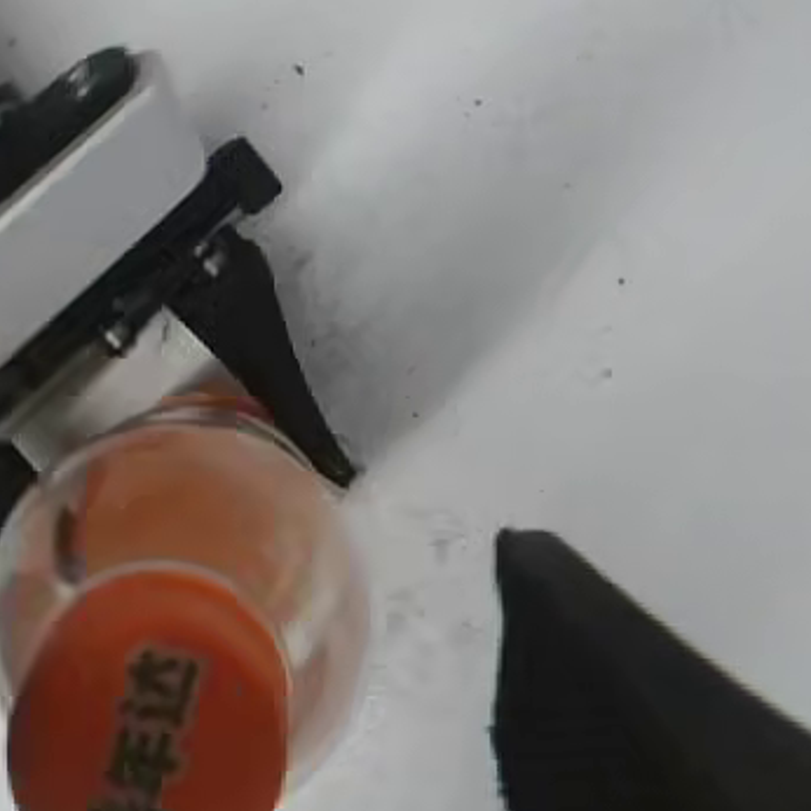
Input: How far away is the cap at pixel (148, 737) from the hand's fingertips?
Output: approx. 1.5 cm
